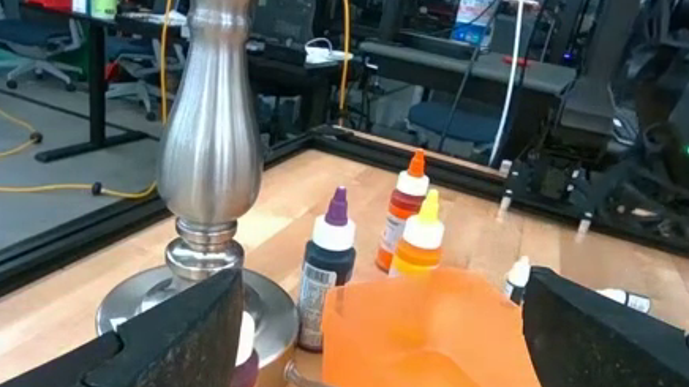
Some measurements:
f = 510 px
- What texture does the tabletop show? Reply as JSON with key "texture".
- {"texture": "wood grain"}
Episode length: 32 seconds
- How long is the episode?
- 32 seconds
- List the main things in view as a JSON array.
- ["silver metal post with round base", "bottles with coloured caps", "orange faceted object", "black gripper fingers", "wooden tabletop", "yellow cable", "chairs", "desks"]
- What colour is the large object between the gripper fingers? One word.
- Orange
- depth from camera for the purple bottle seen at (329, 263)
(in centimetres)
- 34.0 cm
